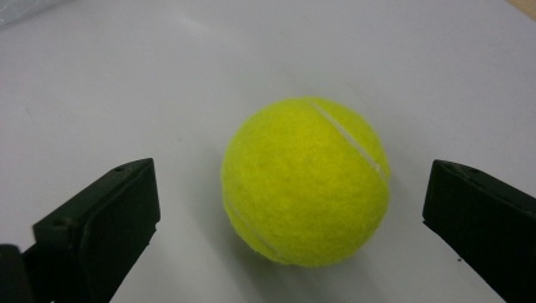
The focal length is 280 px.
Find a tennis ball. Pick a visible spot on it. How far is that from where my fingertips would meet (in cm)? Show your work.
Where the fingertips would meet: pixel (289, 167), depth: about 11.2 cm
Tennis ball: pixel (306, 173), depth: about 8.2 cm
Forward = object depth - fingertip depth = 8.2 - 11.2 = -3.0 cm
Right of the fingertips: about 0.3 cm
Down from the fingertips: about 0.0 cm
Distance = sqrt(forward^2 + right^2 + down^2) = sqrt((-3.0)^2 + 0.3^2 + 0.0^2) = 3.0 cm
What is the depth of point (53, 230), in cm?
5.2
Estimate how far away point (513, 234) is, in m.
0.063
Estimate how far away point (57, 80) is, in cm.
16.6
